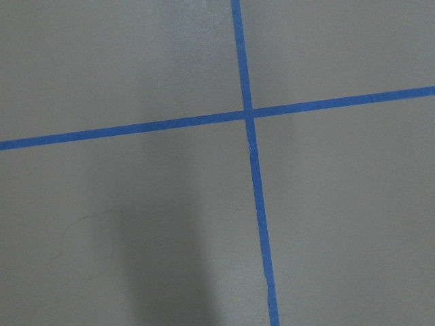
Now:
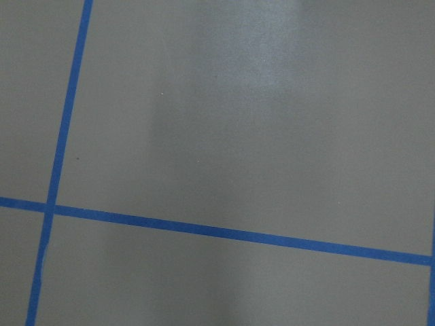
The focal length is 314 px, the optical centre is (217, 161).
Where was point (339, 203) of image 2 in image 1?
[158, 86]
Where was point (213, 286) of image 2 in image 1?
[66, 186]
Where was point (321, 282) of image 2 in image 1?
[158, 158]
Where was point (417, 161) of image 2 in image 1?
[218, 31]
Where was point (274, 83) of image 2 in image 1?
out of view
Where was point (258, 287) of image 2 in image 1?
[105, 177]
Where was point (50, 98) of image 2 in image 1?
out of view
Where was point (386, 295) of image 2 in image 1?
[215, 154]
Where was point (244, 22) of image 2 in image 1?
out of view
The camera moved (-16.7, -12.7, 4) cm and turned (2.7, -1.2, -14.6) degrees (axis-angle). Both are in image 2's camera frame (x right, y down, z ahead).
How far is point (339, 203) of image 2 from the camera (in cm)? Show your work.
Match in image 1: (158, 86)
Lens distortion: small
With the camera's turn undone = (158, 86) rotated by (-2.7, 1.2, 14.6) degrees = (184, 90)
Disparity in x = 184 − 339 = -155 px
Pixels from centre = 184 − 217 = -33 px
Depth = (focal length × move right − pixels from centre × move ahead) / disparity = (314 × (-16.7) − (-33) × 4) / (-155) = (-5243.8 − (-132)) / (-155) = -5111.8 / (-155) = 33.0 cm
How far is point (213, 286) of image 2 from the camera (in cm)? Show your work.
Match in image 1: (66, 186)
Lens distortion: small
With the camera's turn undone = (66, 186) rotated by (-2.7, 1.2, 14.6) degrees = (70, 163)
Disparity in x = 70 − 213 = -143 px
Pixels from centre = 70 − 217 = -147 px
Depth = (focal length × move right − pixels from centre × move ahead) / disparity = (314 × (-16.7) − (-147) × 4) / (-143) = (-5243.8 − (-588)) / (-143) = -4655.8 / (-143) = 32.6 cm
